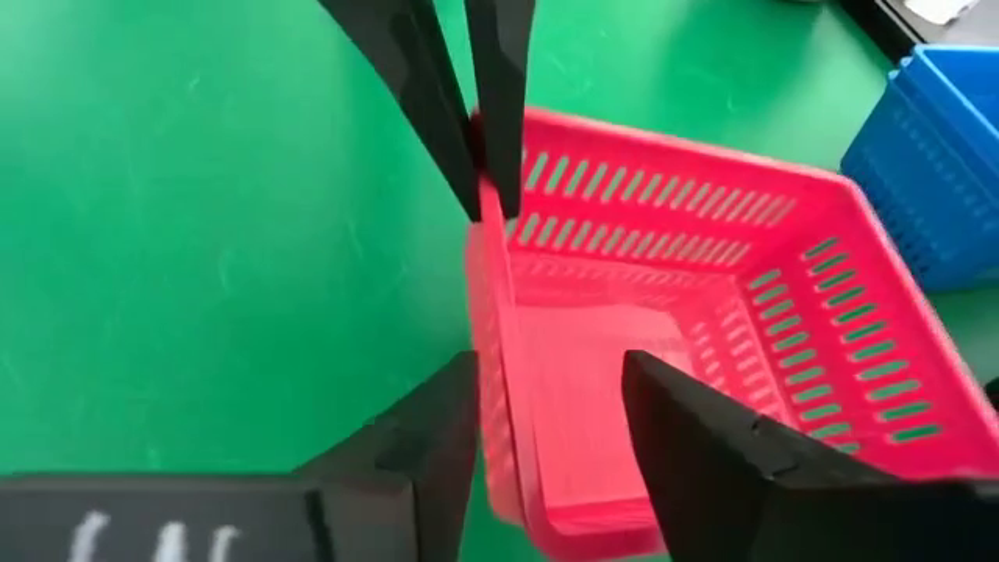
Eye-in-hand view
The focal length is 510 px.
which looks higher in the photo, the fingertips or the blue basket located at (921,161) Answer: the blue basket located at (921,161)
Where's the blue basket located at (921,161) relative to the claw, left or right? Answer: right
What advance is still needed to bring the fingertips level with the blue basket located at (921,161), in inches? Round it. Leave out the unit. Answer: 6
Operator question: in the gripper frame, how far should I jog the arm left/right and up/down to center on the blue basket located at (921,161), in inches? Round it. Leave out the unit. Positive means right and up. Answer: 8, 1
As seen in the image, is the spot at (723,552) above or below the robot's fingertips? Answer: below
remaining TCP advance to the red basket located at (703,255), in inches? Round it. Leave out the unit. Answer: 4
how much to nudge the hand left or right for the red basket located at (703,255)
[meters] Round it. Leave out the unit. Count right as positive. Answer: 0.07
